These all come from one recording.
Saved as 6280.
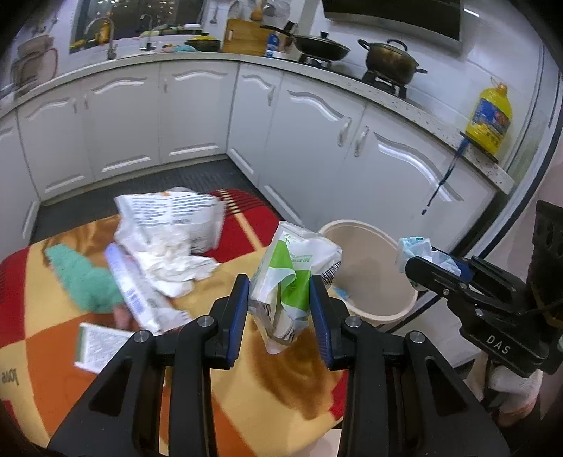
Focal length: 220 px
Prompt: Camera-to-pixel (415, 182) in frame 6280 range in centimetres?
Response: Looks like 49.2 centimetres.

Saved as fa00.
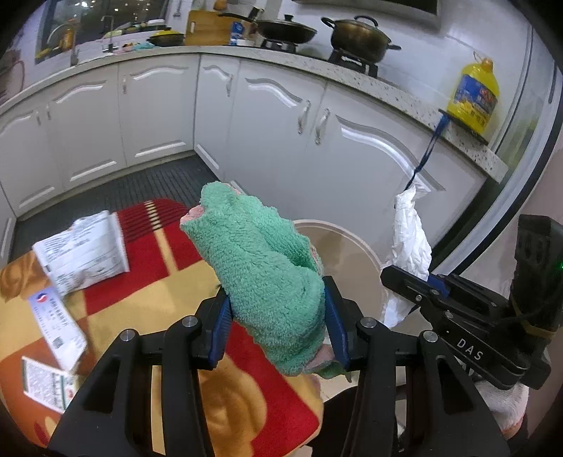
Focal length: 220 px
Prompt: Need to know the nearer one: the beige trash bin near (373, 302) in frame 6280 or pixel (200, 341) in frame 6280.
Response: Pixel (200, 341) in frame 6280, it seems.

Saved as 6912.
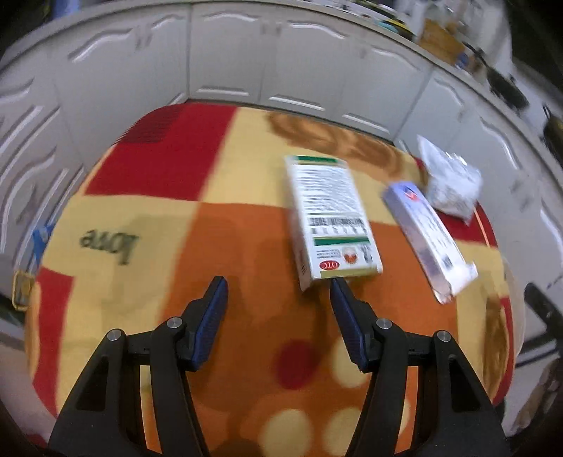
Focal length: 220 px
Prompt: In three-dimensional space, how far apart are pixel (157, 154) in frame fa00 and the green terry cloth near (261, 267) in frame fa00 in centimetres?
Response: Roughly 138.6 centimetres in a straight line.

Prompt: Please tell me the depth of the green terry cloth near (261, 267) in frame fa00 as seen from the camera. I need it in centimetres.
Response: About 9.8 centimetres from the camera.

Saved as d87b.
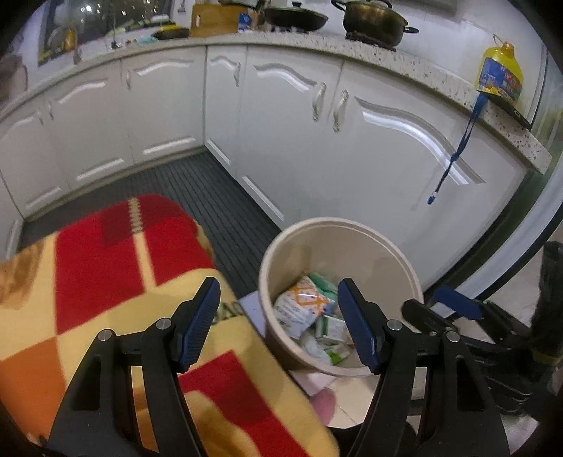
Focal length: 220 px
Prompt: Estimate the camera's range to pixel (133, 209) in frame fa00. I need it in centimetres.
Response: Somewhere near 28.9 centimetres.

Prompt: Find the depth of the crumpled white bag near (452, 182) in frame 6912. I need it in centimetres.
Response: 17.9 centimetres, roughly.

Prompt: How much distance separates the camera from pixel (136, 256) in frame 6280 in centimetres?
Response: Somewhere near 20.2 centimetres.

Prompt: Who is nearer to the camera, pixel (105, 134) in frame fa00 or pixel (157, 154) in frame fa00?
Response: It looks like pixel (105, 134) in frame fa00 is nearer.

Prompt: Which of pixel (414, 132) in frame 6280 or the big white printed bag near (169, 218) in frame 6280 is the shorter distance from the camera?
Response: It looks like the big white printed bag near (169, 218) in frame 6280 is nearer.

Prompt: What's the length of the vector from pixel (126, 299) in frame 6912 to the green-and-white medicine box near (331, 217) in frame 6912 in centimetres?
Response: About 14.5 centimetres, straight-line.

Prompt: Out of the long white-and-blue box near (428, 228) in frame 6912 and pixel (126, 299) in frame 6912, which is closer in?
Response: Pixel (126, 299) in frame 6912, by the look of it.

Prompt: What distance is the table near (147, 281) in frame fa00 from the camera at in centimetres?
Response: Close to 21.9 centimetres.

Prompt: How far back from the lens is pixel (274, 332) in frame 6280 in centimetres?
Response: I'd say 10.9 centimetres.

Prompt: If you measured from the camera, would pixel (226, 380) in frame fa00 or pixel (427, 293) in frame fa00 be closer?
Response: Pretty sure it's pixel (427, 293) in frame fa00.

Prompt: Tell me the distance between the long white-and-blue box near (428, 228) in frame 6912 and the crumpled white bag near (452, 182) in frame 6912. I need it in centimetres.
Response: I'd say 7.6 centimetres.

